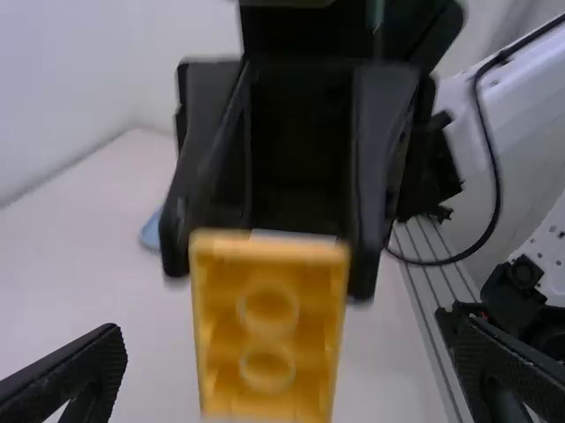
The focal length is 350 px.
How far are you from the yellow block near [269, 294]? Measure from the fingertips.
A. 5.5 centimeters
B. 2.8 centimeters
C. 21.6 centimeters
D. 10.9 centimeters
B.
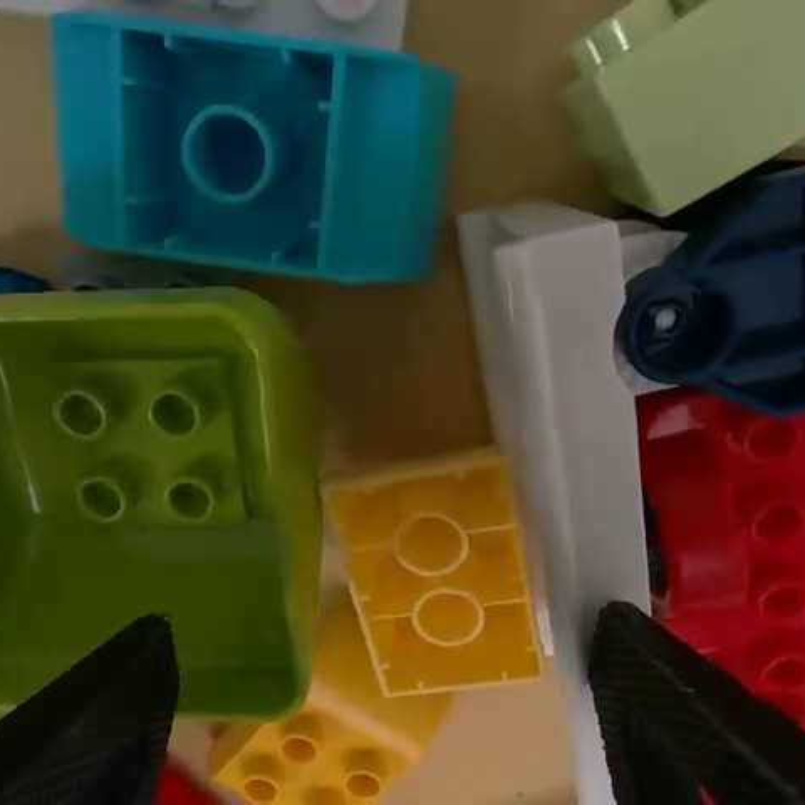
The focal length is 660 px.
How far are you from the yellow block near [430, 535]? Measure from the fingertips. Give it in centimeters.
2.2 centimeters
